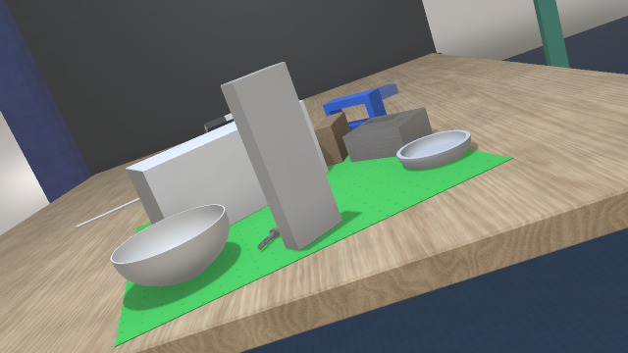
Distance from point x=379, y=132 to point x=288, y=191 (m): 0.207
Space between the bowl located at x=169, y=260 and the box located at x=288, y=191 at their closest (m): 0.047
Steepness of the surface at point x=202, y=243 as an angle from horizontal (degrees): 82
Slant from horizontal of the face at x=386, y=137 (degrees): 90
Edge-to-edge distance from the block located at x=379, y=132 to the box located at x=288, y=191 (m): 0.158
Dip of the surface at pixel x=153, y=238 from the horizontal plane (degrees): 76
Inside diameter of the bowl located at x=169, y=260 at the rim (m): 0.107
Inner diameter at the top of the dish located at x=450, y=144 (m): 0.071
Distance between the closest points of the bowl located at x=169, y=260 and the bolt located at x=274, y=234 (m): 0.029
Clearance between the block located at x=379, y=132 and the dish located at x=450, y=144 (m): 0.011
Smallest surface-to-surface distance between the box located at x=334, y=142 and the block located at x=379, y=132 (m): 0.016
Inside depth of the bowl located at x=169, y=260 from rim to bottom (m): 0.041
